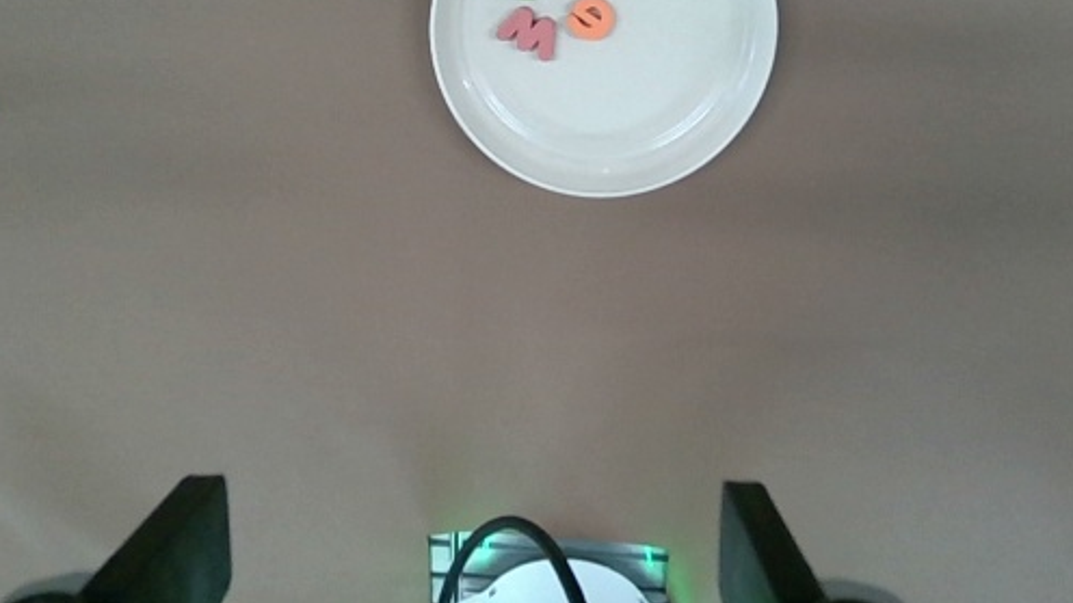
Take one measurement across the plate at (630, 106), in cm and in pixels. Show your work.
True span: about 19.6 cm
Edge pixels: (431, 27), (775, 27)
Span in the image = 775 - 431 = 344 px
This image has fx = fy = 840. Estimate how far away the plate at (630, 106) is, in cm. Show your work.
Depth = focal length * true span / span in the image = 840 * 19.6 / 344 = 47.9 cm
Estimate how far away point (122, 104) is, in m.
0.539
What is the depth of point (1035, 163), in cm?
51.7
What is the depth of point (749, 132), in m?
0.521
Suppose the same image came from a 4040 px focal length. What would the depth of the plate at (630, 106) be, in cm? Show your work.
Depth = focal length * true span / span in the image = 4040 * 19.6 / 344 = 230.2 cm
